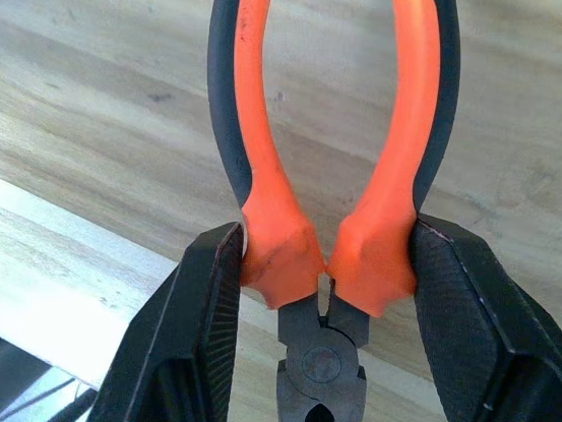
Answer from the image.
Looking through the camera, pixel (314, 55) is about 134 millimeters away.
Of the pair pixel (180, 120) and pixel (499, 151), the one farther out is pixel (180, 120).
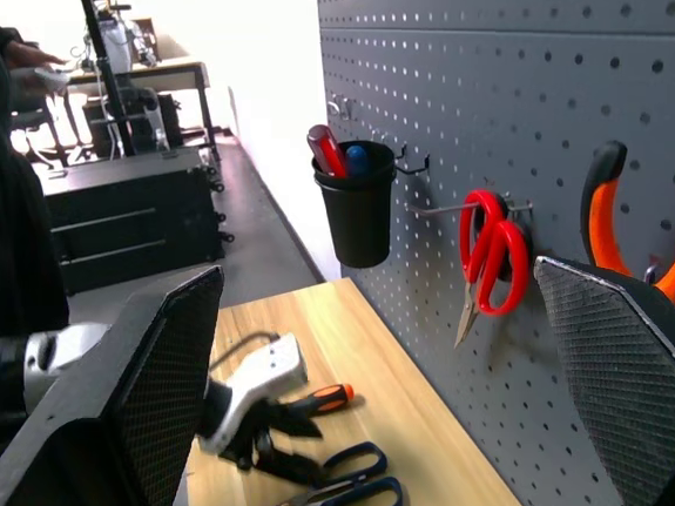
Looking through the camera, pixel (414, 85) is about 412 millimeters away.
Of the pair pixel (447, 439) and pixel (648, 201), the one farther out is pixel (447, 439).
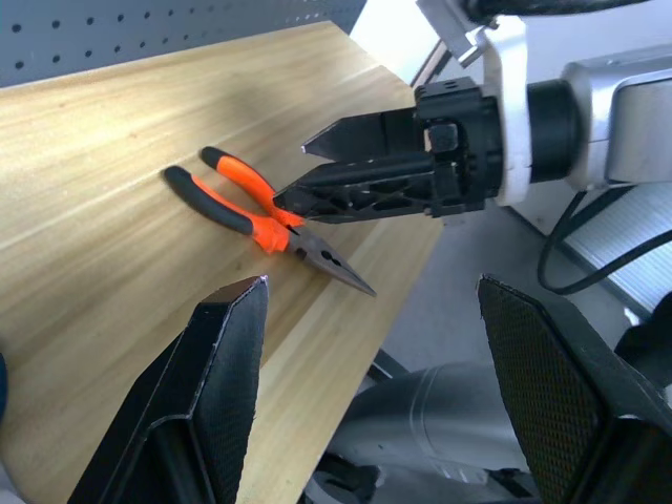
Looking through the camera, pixel (35, 297) is about 208 millimeters away.
Of the pair pixel (427, 376) and pixel (649, 151), the one farther out is pixel (427, 376).
